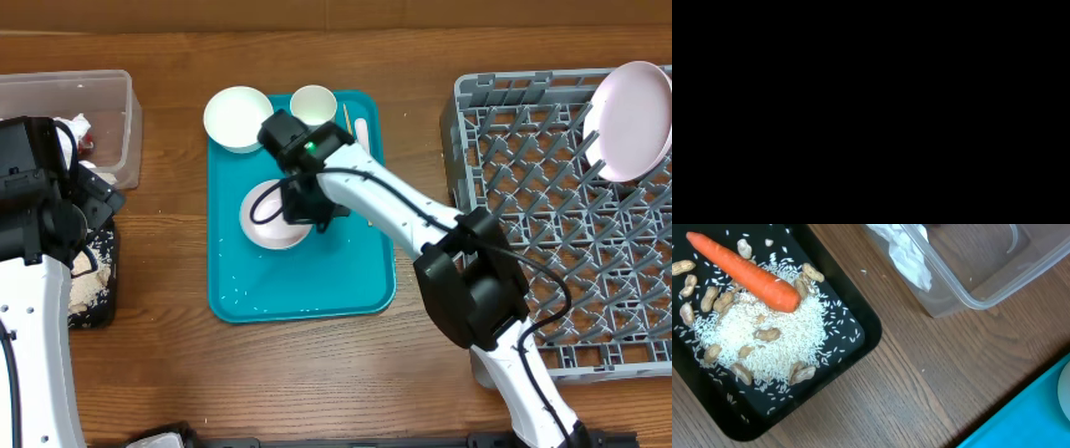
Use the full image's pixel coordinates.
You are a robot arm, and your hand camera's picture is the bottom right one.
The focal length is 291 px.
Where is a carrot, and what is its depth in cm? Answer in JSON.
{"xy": [743, 270], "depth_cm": 28.8}
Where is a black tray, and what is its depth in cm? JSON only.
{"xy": [836, 355], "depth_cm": 32.0}
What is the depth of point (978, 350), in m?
0.334
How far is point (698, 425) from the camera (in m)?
0.309
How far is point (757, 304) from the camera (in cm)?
30.7
